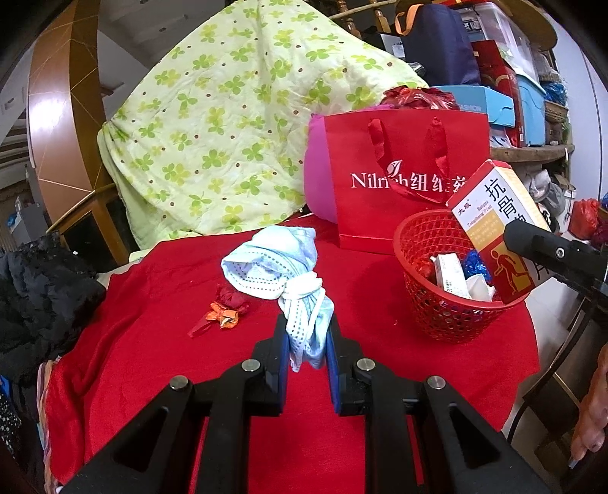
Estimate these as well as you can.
Query: Of the two, the spot at pixel (135,312) and the spot at pixel (268,421), which one is farther back? Answer in a sentence.
Result: Of the two, the spot at pixel (135,312) and the spot at pixel (268,421), the farther is the spot at pixel (135,312).
Query: What's the z-distance of the spot at pixel (382,306) from the camera? Answer in a sentence.
Result: From where the picture was taken, the spot at pixel (382,306) is about 40.5cm away.
Query: Which sits further from the lens, the spot at pixel (334,96) or the spot at pixel (287,183)? Answer in a sentence.
Result: When the spot at pixel (287,183) and the spot at pixel (334,96) are compared by camera distance, the farther is the spot at pixel (287,183).
Query: How much further away from here is the spot at pixel (379,291) than the spot at pixel (343,448)? Answer in a sentence.
Result: Seen from the camera, the spot at pixel (379,291) lies further off than the spot at pixel (343,448) by about 22.3cm.
